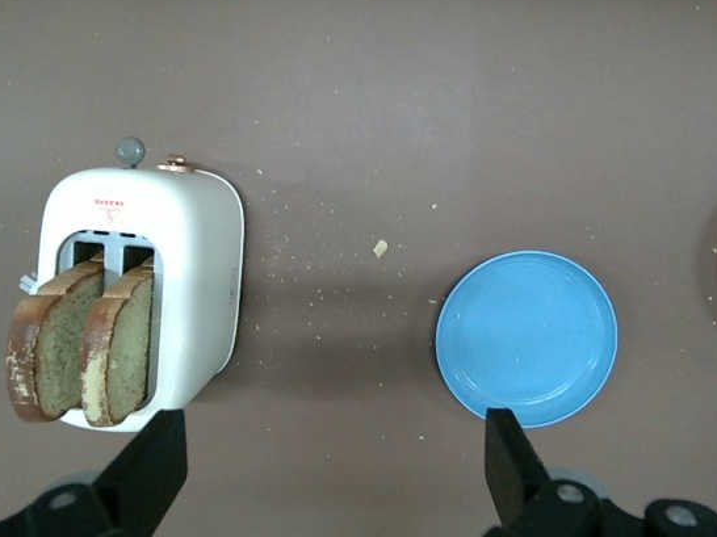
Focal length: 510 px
- Would a leftward sideways sweep of the gripper, in the camera's view, be the direction that could clip the toaster? Format: JSON
- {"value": "yes"}
- If you push the toaster sideways from its left side, as seen from the camera, does it move away from the gripper or toward the gripper? Format: JSON
- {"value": "toward the gripper"}
